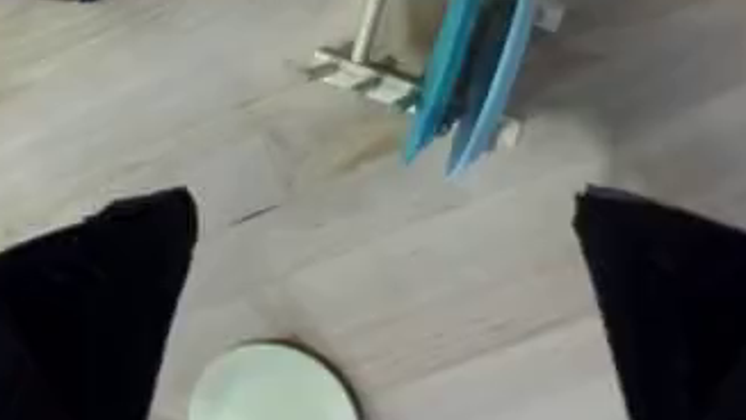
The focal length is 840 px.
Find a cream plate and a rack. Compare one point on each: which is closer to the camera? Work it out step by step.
Cream plate: pixel (274, 402), depth: about 53.6 cm
Rack: pixel (382, 21), depth: about 48.3 cm
Depths: 48.3 < 53.6
Closer: rack
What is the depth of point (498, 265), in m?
0.495
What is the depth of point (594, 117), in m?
0.468
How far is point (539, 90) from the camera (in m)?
0.471
